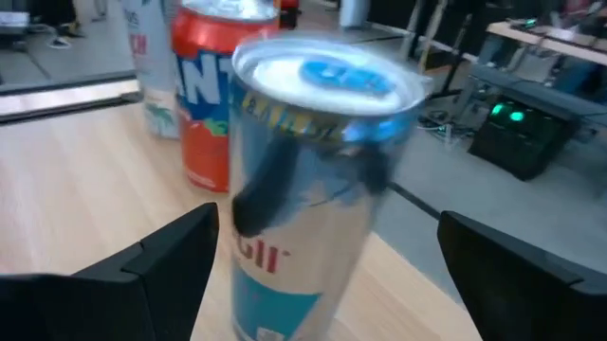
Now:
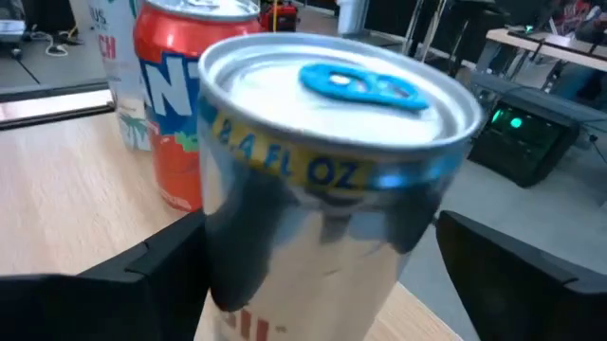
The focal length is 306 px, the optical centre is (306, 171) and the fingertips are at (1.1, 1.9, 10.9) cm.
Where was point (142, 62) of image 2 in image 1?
[179, 58]
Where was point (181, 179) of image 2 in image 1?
[207, 160]
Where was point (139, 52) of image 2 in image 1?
[177, 50]
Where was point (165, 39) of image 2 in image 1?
[199, 38]
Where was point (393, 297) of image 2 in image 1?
[379, 250]
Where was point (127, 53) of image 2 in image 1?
[159, 50]
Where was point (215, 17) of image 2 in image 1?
[241, 20]
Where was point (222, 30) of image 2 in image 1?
[246, 31]
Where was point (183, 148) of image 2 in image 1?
[211, 132]
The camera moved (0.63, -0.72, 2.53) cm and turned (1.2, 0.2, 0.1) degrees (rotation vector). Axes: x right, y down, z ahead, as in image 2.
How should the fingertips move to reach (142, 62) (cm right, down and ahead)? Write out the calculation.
Match in image 1: (179, 58)
Lens distortion: small
Without the rotation = (179, 58) rotated by (-1.2, -0.2, -0.1) degrees = (179, 65)
Disparity in x = 179 - 142 = 37 px
Pixels from centre = 179 - 306 = -127 px
Depth = (focal length * move right - pixels from centre * move ahead) / disparity = (306 * 0.63 - (-127) * 2.53) / 37 = (192.78 - (-321.31)) / 37 = 514.09 / 37 = 13.9 cm
Right of the camera = (x - centre x) * depth / focal length = (142 - 306) * 13.9 / 306 = -7.4 cm
Down from the camera = (y - centre y) * depth / focal length = (62 - 171) * 13.9 / 306 = -5.0 cm
Offset = (right, down, depth) - fingertips = (-7.4, -5.0, 13.9) - (1.1, 1.9, 10.9) = (-8.5, -6.9, 3.0) cm
Between the fingers? no
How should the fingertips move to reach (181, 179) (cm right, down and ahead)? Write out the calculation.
Match in image 1: (207, 160)
Lens distortion: small
Without the rotation = (207, 160) rotated by (-1.2, -0.2, -0.1) degrees = (206, 167)
Disparity in x = 206 - 181 = 25 px
Pixels from centre = 206 - 306 = -100 px
Depth = (focal length * move right - pixels from centre * move ahead) / disparity = (306 * 0.63 - (-100) * 2.53) / 25 = (192.78 - (-253)) / 25 = 445.78 / 25 = 17.8 cm
Right of the camera = (x - centre x) * depth / focal length = (181 - 306) * 17.8 / 306 = -7.3 cm
Down from the camera = (y - centre y) * depth / focal length = (179 - 171) * 17.8 / 306 = 0.5 cm
Offset = (right, down, depth) - fingertips = (-7.3, 0.5, 17.8) - (1.1, 1.9, 10.9) = (-8.4, -1.4, 6.9) cm
Between the fingers? no
